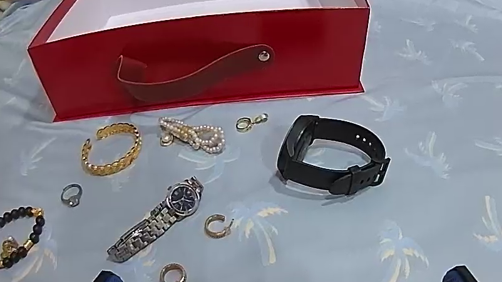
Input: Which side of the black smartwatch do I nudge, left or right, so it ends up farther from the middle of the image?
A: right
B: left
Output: B: left
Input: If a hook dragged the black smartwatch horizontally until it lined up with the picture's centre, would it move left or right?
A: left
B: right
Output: A: left
